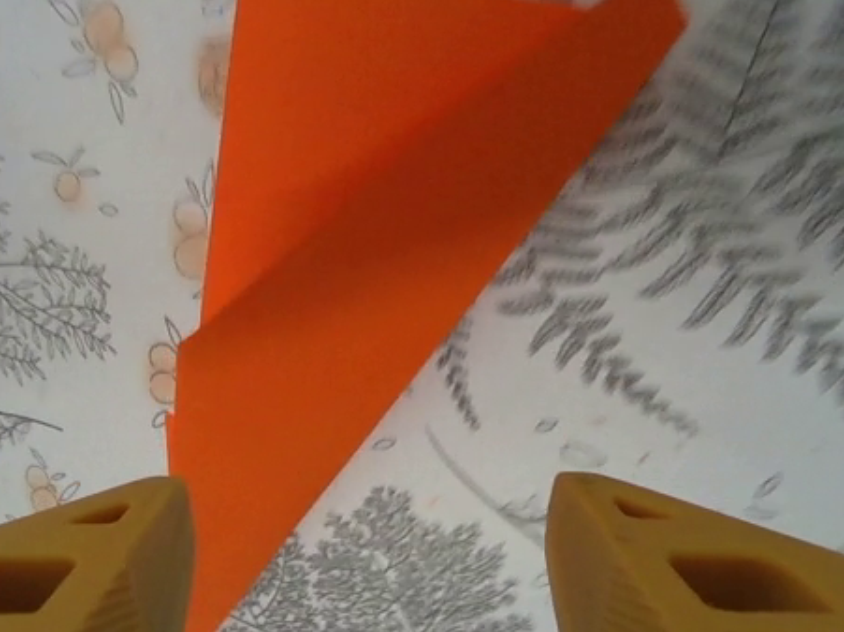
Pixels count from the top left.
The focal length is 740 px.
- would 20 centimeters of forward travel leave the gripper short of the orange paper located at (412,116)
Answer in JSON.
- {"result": false}
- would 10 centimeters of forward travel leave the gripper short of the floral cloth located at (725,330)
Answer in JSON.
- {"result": false}
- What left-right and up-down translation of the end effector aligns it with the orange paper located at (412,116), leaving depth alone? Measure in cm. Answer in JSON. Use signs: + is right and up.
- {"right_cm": 0.9, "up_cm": 2.8}
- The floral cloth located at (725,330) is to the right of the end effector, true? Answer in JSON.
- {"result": true}
